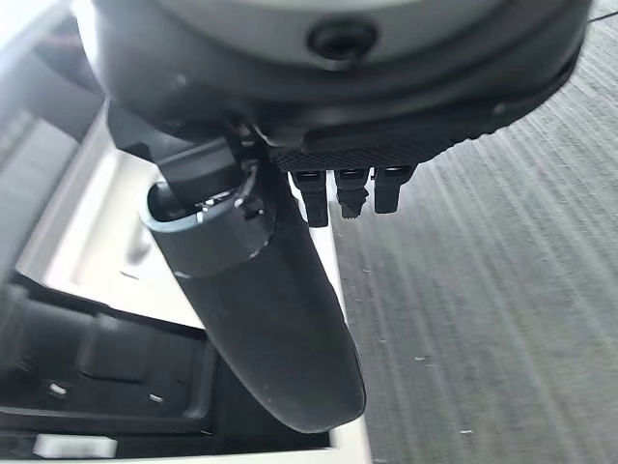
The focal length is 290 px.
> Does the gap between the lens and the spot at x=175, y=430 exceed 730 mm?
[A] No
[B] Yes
A
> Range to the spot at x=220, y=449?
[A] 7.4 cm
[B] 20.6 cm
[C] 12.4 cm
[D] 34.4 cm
D
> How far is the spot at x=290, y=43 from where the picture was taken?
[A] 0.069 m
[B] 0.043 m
B
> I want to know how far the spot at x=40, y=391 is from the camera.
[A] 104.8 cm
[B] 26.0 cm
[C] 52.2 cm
B
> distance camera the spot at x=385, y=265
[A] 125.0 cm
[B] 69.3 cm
B
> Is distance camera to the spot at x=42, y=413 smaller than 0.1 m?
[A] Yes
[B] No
B
